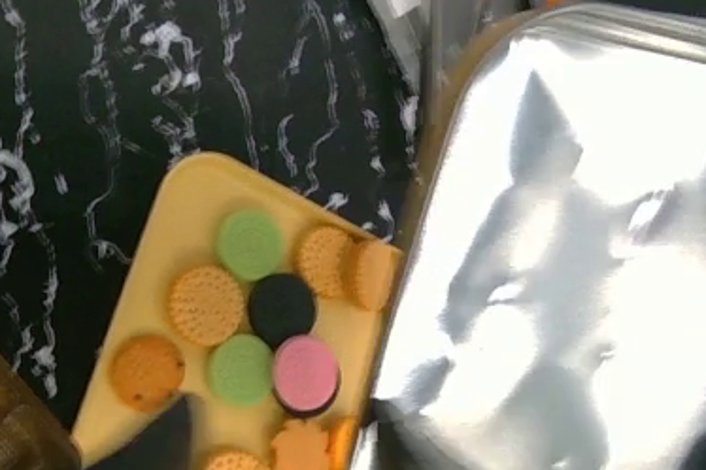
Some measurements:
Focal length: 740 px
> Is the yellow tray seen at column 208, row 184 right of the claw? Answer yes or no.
No.
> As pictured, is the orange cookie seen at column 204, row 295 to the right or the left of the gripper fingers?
Left.
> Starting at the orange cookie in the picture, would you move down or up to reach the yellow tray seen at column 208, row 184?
Up.
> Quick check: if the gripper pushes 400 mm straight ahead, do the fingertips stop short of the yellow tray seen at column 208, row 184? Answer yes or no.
No.
